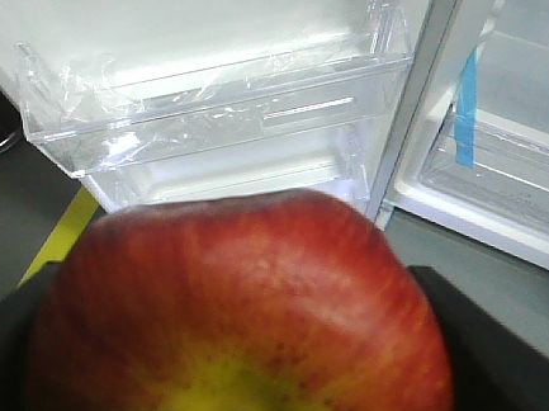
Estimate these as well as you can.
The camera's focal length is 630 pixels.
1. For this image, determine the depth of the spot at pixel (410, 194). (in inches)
approx. 43 in
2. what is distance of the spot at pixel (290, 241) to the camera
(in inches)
approx. 4 in
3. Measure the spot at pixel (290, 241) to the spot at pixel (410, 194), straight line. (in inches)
approx. 40 in
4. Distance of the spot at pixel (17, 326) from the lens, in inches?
approx. 4 in
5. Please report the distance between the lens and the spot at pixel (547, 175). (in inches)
approx. 35 in
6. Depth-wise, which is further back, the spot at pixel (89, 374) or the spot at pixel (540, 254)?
the spot at pixel (540, 254)
